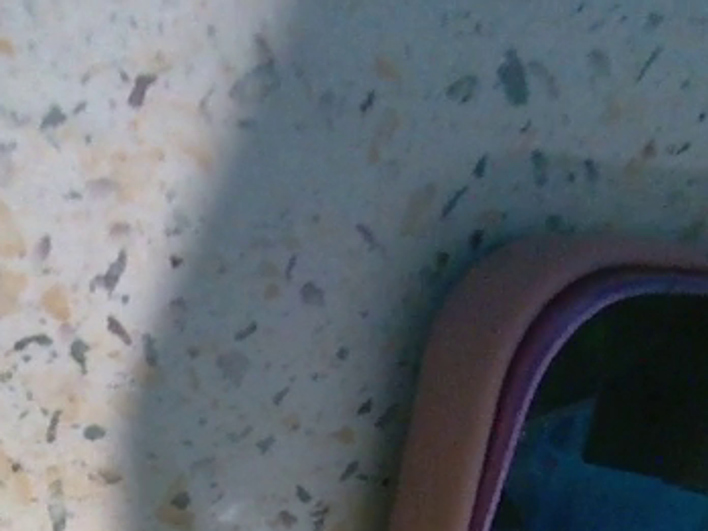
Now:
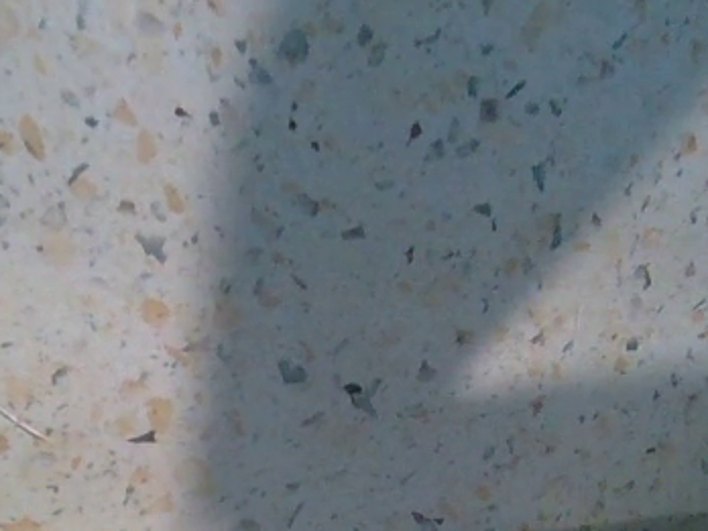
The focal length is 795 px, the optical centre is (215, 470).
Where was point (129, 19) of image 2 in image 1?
out of view
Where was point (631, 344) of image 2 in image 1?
out of view
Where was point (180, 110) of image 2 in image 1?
out of view
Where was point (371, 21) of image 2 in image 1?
out of view
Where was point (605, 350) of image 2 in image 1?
out of view
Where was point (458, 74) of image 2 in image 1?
out of view
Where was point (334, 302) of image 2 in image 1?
out of view
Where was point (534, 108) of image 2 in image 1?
out of view
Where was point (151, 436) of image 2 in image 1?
out of view
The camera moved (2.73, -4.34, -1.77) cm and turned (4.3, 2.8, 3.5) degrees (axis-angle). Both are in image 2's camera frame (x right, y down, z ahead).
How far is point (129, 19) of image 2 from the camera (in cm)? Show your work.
Match in image 1: out of view, so can't triangulate
Estimated depth ≈ 7.4 cm
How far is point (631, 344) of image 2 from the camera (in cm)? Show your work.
Match in image 1: out of view, so can't triangulate
Estimated depth ≈ 12.4 cm
